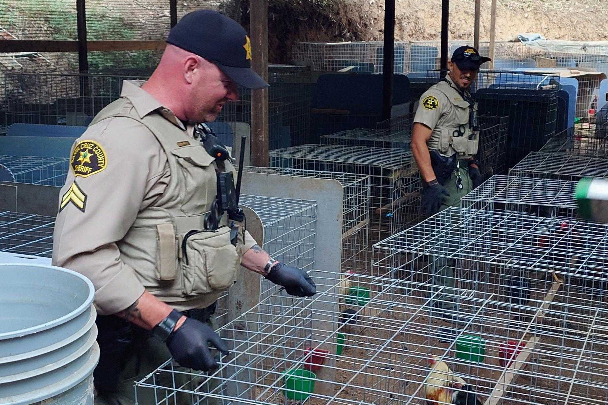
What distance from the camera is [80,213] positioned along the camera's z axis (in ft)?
7.08

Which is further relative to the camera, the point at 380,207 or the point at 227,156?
the point at 380,207

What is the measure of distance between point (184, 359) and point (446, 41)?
11168 millimetres

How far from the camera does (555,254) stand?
3.96 m

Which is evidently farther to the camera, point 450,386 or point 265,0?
point 265,0

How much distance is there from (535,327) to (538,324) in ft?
1.10

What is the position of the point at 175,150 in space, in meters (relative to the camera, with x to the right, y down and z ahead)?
(-0.38, -0.16, 2.33)

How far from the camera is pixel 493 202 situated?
186 inches

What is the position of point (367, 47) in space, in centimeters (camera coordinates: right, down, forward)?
(157, -382, 1904)

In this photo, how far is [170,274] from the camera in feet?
7.58

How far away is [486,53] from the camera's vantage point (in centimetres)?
2003

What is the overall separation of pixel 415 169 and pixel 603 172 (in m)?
1.44

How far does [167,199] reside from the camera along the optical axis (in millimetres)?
2326

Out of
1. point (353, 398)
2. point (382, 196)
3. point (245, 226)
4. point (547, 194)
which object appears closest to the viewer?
point (245, 226)

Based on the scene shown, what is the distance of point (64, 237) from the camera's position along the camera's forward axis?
2.16 meters

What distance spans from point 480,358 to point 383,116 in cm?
515

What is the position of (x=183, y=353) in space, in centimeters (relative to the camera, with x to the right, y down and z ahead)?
(-33, 42, 213)

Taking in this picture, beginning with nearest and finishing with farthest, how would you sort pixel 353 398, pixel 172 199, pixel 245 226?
pixel 172 199
pixel 245 226
pixel 353 398

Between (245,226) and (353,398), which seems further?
(353,398)

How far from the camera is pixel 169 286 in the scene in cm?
236

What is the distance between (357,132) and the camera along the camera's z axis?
7425 millimetres

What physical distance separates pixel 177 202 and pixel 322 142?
18.0 feet

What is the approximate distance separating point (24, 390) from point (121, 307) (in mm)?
668
